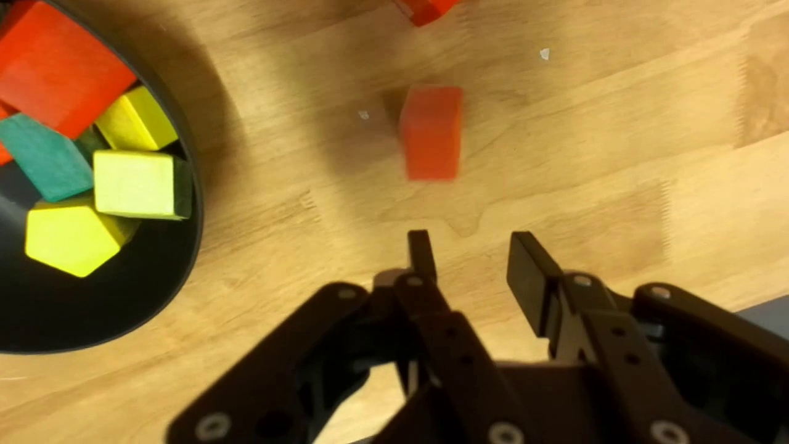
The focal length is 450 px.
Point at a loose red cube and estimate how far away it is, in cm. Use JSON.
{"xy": [433, 133], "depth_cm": 21.4}
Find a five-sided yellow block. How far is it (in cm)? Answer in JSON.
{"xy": [72, 240], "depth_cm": 21.3}
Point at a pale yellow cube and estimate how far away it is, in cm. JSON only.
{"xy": [132, 184], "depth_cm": 20.6}
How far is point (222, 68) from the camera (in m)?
0.232
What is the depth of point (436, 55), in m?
0.243
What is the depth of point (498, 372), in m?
0.082
